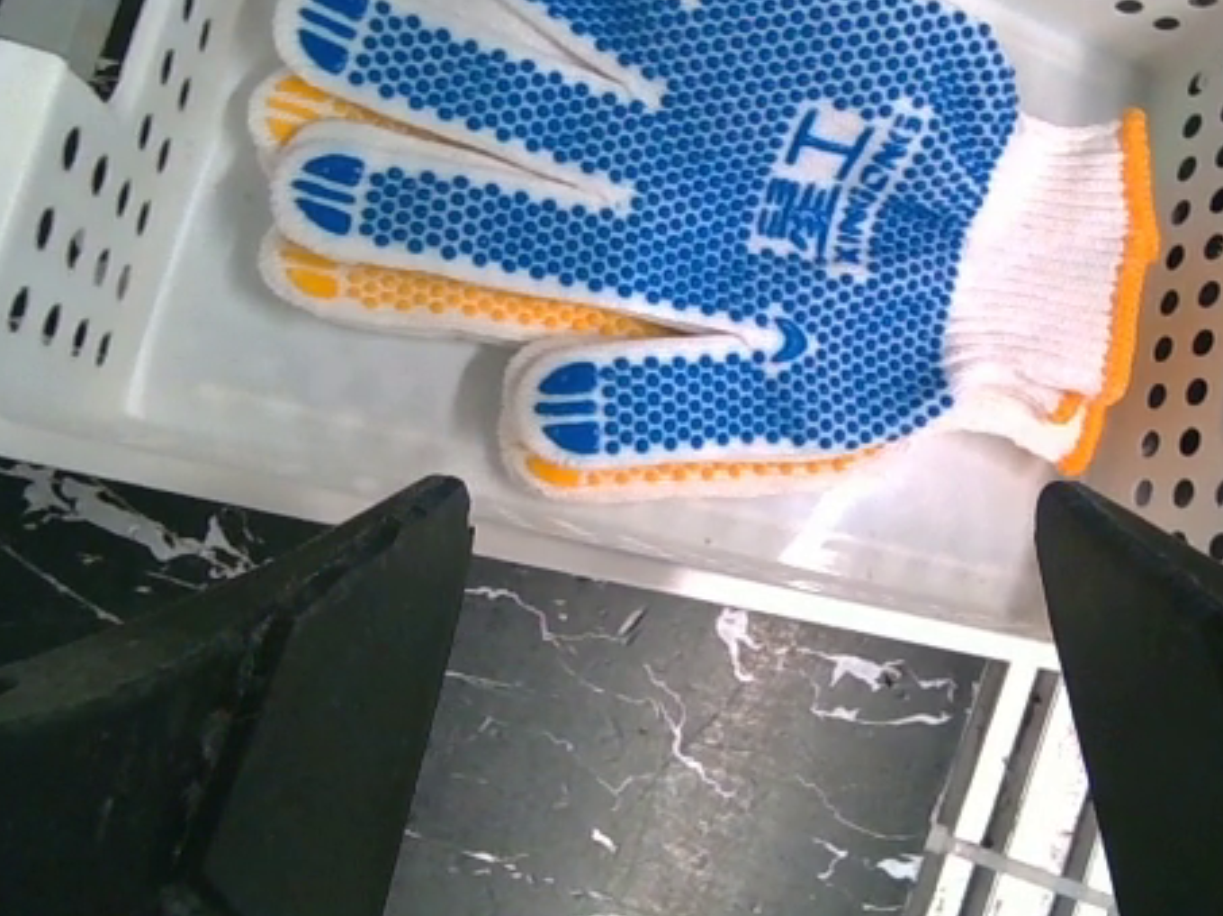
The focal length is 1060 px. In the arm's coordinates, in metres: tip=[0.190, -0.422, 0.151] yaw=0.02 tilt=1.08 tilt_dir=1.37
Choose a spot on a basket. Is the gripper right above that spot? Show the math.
Basket: at (103, 333)
Spot straight below the gripper: (568, 523)
Gap right in the image ≈ -0.103 m
Gap up in the image ≈ 0.037 m
Image right, in the arm's axes = (cos(yaw), sin(yaw)) = (cos(0.02), sin(0.02)) = (1.000, 0.020)
Image up, in the arm's axes = (-sin(yaw), cos(yaw)) = (-0.020, 1.000)
Move = gap right × image right + gap up × image up = -0.103 × (1.000, 0.020) + 0.037 × (-0.020, 1.000) = (-0.104, 0.035) m
Goal = tip + move = (0.190, -0.422) + (-0.104, 0.035) = (0.086, -0.387) m
Distance to move = √((-0.104)² + 0.035²) = 0.110 m
Lined up (within 0.02 m)? 0.110 ≥ 0.02, so no
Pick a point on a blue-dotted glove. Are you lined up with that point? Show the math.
Blue-dotted glove: at (781, 160)
Spot straight below the gripper: (568, 523)
Gap right in the image ≈ 0.044 m
Gap up in the image ≈ 0.089 m
Image right, in the arm's axes = (cos(yaw), sin(yaw)) = (cos(0.02), sin(0.02)) = (1.000, 0.020)
Image up, in the arm's axes = (-sin(yaw), cos(yaw)) = (-0.020, 1.000)
Move = gap right × image right + gap up × image up = 0.044 × (1.000, 0.020) + 0.089 × (-0.020, 1.000) = (0.042, 0.090) m
Goal = tip + move = (0.190, -0.422) + (0.042, 0.090) = (0.232, -0.332) m
Distance to move = √(0.042² + 0.090²) = 0.099 m
Lined up (within 0.02 m)? 0.099 ≥ 0.02, so no
